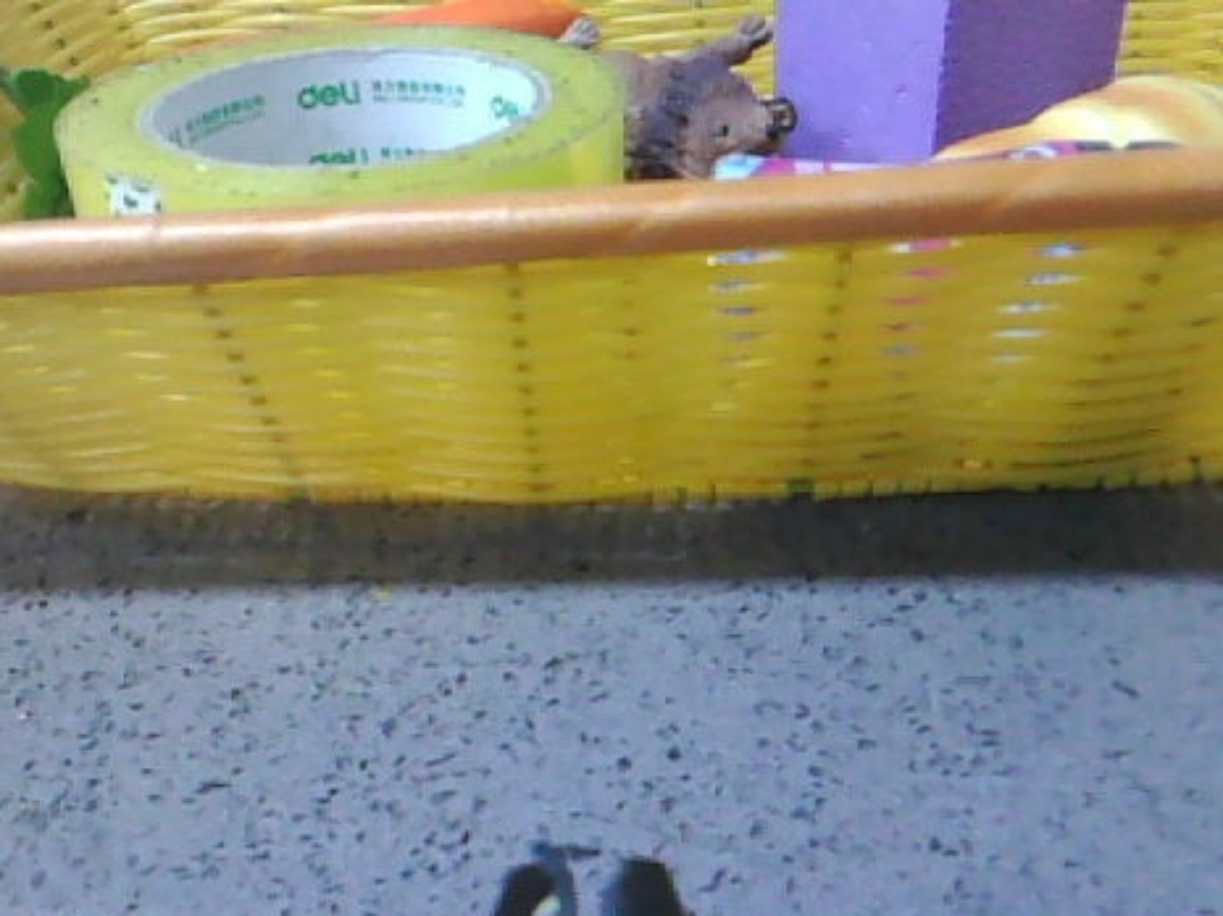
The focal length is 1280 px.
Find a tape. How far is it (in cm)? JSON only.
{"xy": [393, 111], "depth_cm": 29.7}
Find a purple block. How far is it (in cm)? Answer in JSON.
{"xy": [890, 80], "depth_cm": 31.2}
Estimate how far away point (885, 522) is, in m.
0.23
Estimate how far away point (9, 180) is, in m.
0.33
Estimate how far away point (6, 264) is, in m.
0.18
